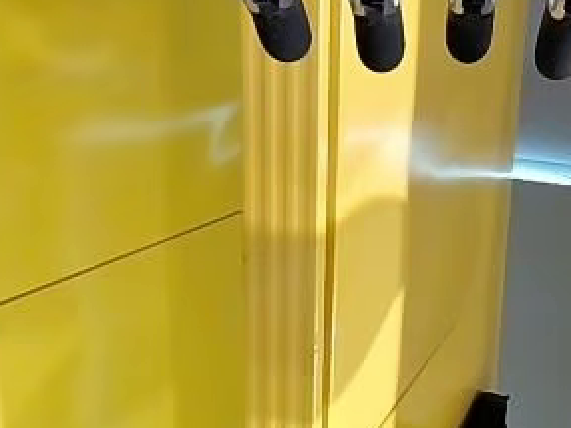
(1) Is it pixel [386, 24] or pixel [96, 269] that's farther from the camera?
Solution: pixel [96, 269]
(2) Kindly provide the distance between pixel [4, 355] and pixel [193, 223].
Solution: 0.204 metres
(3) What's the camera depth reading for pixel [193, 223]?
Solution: 0.663 metres
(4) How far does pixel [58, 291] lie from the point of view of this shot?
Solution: 0.549 metres
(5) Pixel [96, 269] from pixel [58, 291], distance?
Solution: 0.036 metres
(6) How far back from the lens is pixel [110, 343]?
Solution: 0.600 metres
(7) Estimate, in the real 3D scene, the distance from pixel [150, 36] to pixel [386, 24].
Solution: 0.445 metres
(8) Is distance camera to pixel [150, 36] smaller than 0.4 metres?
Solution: nope
